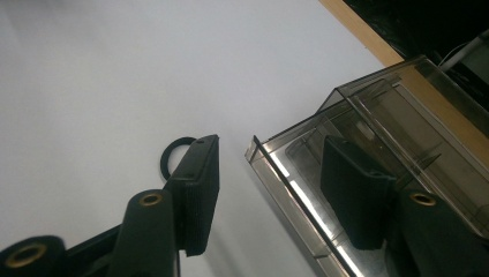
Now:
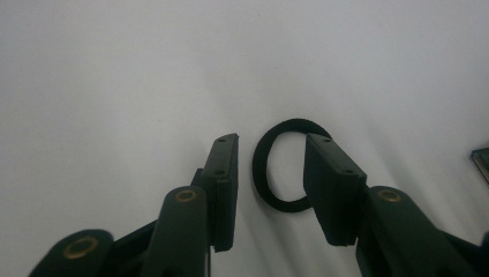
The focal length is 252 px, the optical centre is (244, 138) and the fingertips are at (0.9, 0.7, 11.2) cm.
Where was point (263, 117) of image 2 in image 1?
[163, 139]
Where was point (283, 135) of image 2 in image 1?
[176, 148]
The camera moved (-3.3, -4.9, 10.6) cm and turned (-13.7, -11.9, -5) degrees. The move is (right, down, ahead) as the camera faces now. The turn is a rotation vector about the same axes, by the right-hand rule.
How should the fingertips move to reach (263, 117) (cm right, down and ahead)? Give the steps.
Same point in image 1: (163, 139)
Lens distortion: small
Corrected for the turn = (163, 139) rotated by (13.7, 11.9, 5) degrees = (219, 74)
Shift in x = 219 - 263 = -44 px
Pixels from centre = 219 - 244 = -25 px
Depth = (focal length * move right - pixels from centre * move ahead) / shift = (252 * (-3.3) - (-25) * 10.6) / (-44) = (-831.6 - (-265)) / (-44) = -566.6 / (-44) = 12.9 cm
Right of the camera = (x - centre x) * depth / focal length = (263 - 244) * 12.9 / 252 = 1.0 cm
Down from the camera = (y - centre y) * depth / focal length = (117 - 138) * 12.9 / 252 = -1.1 cm
Offset = (right, down, depth) - fingertips = (1.0, -1.1, 12.9) - (0.9, 0.7, 11.2) = (0.1, -1.8, 1.7) cm
Between the fingers? no
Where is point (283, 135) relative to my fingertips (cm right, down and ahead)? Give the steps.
Same point in image 1: (176, 148)
Lens distortion: small
Corrected for the turn = (176, 148) rotated by (13.7, 11.9, 5) degrees = (231, 84)
Shift in x = 231 - 283 = -52 px
Pixels from centre = 231 - 244 = -13 px
Depth = (focal length * move right - pixels from centre * move ahead) / shift = (252 * (-3.3) - (-13) * 10.6) / (-52) = (-831.6 - (-137.8)) / (-52) = -693.8 / (-52) = 13.3 cm
Right of the camera = (x - centre x) * depth / focal length = (283 - 244) * 13.3 / 252 = 2.1 cm
Down from the camera = (y - centre y) * depth / focal length = (135 - 138) * 13.3 / 252 = -0.2 cm
Offset = (right, down, depth) - fingertips = (2.1, -0.2, 13.3) - (0.9, 0.7, 11.2) = (1.2, -0.9, 2.1) cm
Between the fingers? no
